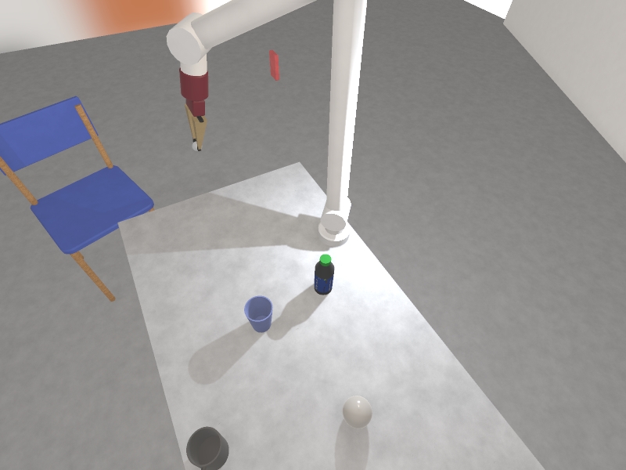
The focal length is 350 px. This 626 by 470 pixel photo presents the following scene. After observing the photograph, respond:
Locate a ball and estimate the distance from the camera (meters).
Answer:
(357,412), 0.767 meters

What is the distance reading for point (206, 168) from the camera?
2.58 m

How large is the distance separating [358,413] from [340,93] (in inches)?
27.03

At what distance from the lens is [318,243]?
1138mm

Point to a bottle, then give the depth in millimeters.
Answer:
[324, 275], 940 millimeters

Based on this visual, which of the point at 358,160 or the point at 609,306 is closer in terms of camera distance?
the point at 609,306

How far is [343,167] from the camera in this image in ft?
2.97

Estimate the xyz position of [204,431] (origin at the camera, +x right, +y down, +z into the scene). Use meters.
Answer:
(-0.225, 0.407, 0.735)

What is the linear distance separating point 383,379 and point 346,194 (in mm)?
492

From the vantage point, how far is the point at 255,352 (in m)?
0.91

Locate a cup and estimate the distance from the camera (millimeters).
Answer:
(258, 312), 958 millimeters

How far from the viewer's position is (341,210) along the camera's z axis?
40.65 inches

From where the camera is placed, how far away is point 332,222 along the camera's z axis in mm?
1050

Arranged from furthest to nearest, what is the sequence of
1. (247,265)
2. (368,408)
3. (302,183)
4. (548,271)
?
1. (548,271)
2. (302,183)
3. (247,265)
4. (368,408)

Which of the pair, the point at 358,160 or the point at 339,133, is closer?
the point at 339,133

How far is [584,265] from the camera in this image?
2110 millimetres

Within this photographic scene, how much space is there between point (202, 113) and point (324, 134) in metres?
2.07

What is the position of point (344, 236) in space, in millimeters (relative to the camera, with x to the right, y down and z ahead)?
(100, 4, 1113)

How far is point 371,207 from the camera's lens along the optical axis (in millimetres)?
2373

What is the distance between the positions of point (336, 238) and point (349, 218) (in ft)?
3.99
